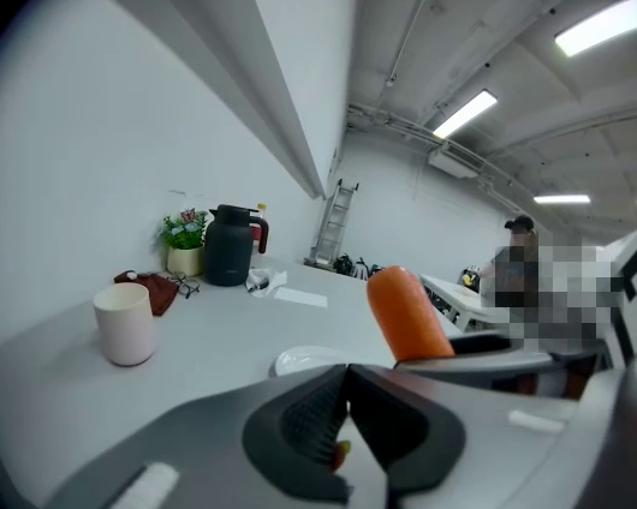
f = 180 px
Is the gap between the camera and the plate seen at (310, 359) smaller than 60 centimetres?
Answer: Yes
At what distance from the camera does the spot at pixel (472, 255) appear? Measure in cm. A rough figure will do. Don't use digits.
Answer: Three hundred forty-four centimetres
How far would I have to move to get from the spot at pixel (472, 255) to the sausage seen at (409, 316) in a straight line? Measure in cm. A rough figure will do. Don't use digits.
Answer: Four hundred eighty-nine centimetres
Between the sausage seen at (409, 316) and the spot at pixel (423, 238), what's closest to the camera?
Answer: The sausage seen at (409, 316)
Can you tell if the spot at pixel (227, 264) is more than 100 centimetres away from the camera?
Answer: No
